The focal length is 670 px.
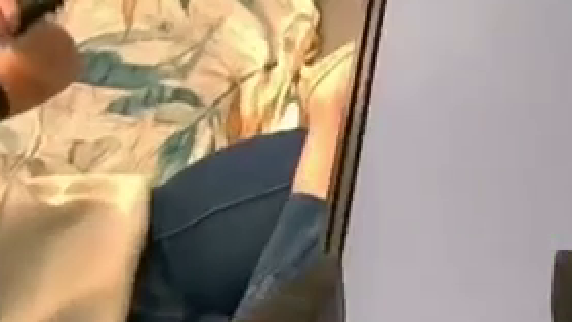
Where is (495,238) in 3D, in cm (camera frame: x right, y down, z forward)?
(9.3, 3.5, 28.8)

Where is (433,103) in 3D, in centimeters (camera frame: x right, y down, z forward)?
(7.8, -3.0, 34.9)

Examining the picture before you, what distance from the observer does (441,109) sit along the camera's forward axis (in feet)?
1.123

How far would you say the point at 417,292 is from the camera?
1.038 feet

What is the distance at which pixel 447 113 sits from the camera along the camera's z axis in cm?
33.7

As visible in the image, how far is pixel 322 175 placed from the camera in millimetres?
406

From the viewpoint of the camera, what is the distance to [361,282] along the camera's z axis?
351 mm

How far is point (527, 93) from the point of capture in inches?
11.72

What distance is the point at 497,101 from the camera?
0.312m

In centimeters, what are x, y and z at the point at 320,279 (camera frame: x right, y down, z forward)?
(0.5, 1.6, 9.3)

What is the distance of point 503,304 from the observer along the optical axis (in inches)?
10.74

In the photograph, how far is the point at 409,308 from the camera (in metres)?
0.318
